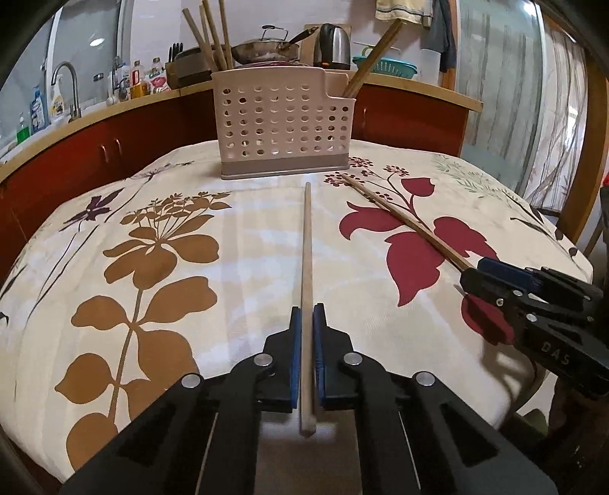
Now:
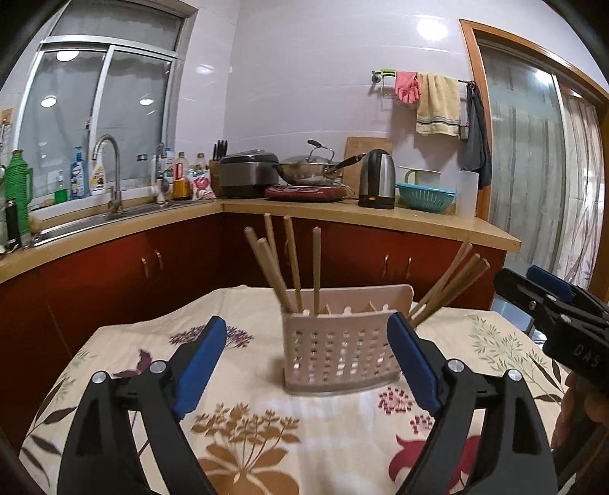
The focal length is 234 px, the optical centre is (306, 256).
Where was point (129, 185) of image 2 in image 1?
[88, 104]
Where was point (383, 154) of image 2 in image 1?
[337, 28]
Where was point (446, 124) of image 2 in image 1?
[407, 12]
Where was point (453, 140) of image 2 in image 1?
[415, 27]
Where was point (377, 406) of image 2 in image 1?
[322, 181]
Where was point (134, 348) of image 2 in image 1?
[87, 199]
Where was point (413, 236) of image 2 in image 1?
[367, 87]
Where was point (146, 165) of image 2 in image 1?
[103, 83]
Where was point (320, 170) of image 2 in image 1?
[274, 47]
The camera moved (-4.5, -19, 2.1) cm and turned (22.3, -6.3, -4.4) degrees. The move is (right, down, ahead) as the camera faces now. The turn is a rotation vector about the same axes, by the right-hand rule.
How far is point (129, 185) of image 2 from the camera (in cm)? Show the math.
In image 1: (88, 104)
Lens distortion: too large to triangulate
Estimated depth ≈ 103.9 cm
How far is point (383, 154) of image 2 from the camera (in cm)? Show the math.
In image 1: (337, 28)
Lens distortion: too large to triangulate
Estimated depth ≈ 77.9 cm
